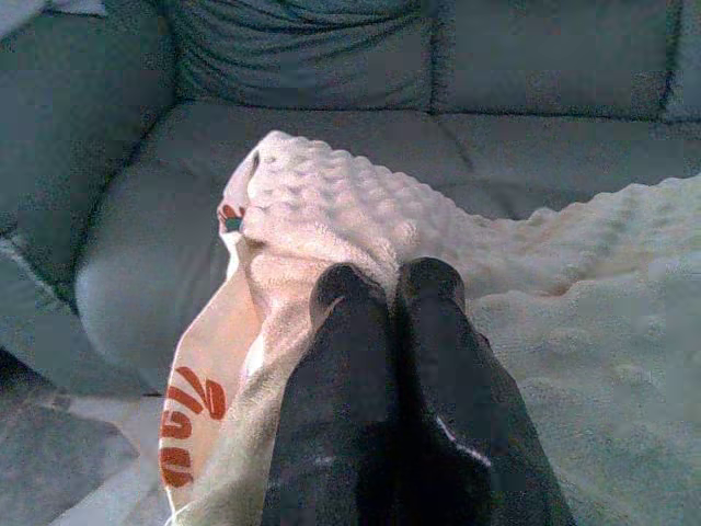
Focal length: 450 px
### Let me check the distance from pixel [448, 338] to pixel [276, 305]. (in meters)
0.056 m.

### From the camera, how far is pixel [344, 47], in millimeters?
875 mm.

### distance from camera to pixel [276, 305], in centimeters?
11.3 cm.

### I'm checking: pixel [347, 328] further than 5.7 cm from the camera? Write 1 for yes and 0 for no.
1

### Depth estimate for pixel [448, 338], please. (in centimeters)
6.8 cm.

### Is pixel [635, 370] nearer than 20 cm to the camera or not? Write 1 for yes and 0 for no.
1

